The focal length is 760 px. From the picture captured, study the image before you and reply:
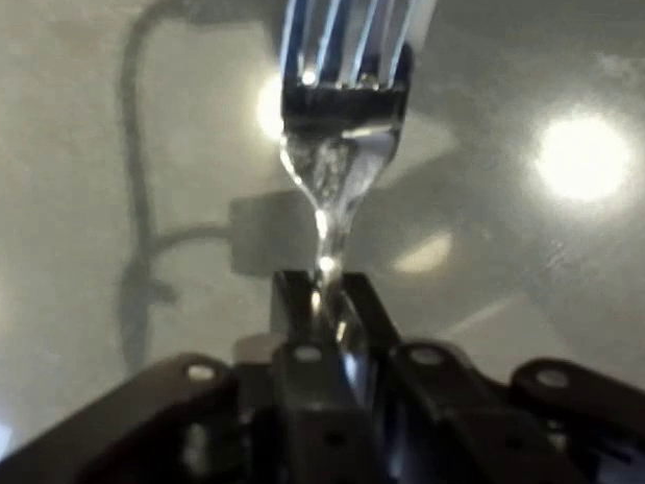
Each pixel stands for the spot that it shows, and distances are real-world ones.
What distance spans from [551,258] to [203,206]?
126 millimetres

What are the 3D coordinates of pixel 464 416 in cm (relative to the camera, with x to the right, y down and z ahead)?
(1.9, 2.4, 10.8)

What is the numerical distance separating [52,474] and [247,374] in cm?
4.4

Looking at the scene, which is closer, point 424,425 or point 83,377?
point 424,425

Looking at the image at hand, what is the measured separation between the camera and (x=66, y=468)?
3.65 inches

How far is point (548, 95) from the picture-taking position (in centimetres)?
26.0

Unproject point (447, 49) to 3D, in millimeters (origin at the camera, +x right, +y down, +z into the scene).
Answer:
(38, -60, 250)

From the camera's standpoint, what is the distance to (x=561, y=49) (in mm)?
252

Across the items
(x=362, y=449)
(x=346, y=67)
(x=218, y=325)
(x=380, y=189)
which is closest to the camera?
(x=362, y=449)

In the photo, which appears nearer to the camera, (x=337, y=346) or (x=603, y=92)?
(x=337, y=346)

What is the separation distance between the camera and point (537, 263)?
0.961 ft

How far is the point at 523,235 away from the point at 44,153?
0.566 ft

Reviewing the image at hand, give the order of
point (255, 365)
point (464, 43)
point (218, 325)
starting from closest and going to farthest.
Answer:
point (255, 365), point (464, 43), point (218, 325)

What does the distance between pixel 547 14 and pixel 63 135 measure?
160 mm

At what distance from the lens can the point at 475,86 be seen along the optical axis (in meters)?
0.257

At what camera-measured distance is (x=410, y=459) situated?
12.7 cm

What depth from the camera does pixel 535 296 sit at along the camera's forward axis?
0.987 feet

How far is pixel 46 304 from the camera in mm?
293

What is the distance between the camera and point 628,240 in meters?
0.289

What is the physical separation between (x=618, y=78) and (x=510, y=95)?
0.105 feet

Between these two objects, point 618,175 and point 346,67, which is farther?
point 618,175

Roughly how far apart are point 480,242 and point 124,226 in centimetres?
12.9

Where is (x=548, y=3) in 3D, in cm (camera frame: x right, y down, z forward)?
(6.6, -7.1, 24.4)
